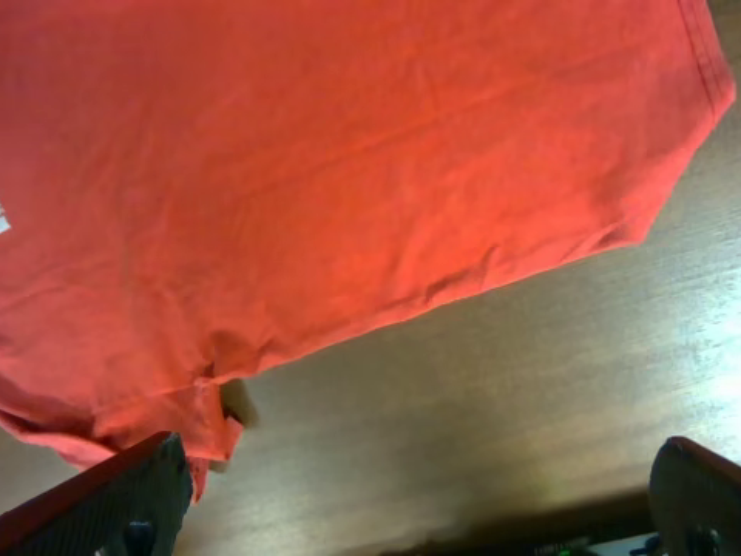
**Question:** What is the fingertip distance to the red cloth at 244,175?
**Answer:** About 31.3 centimetres.

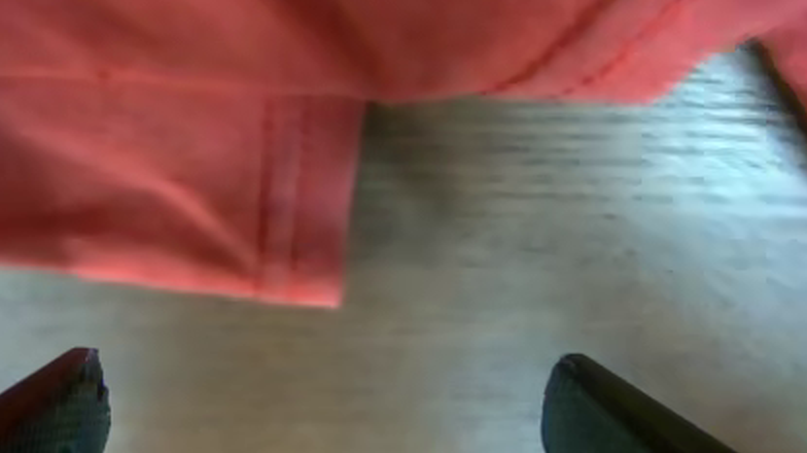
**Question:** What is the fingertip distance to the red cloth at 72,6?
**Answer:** About 6.8 centimetres.

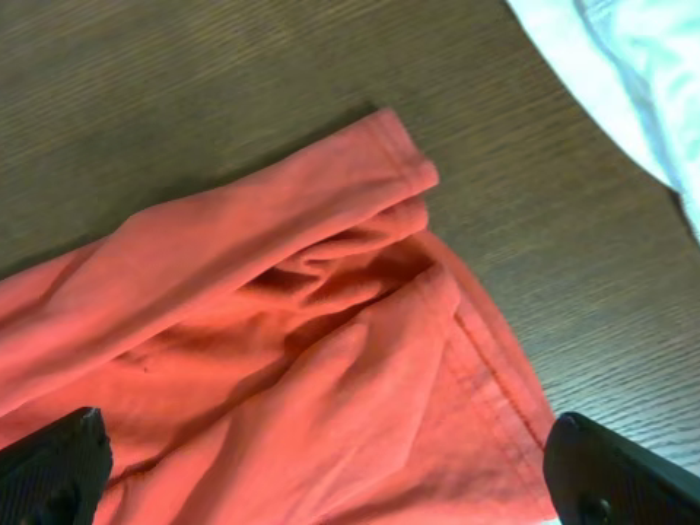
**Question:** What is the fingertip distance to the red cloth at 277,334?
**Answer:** About 13.5 centimetres.

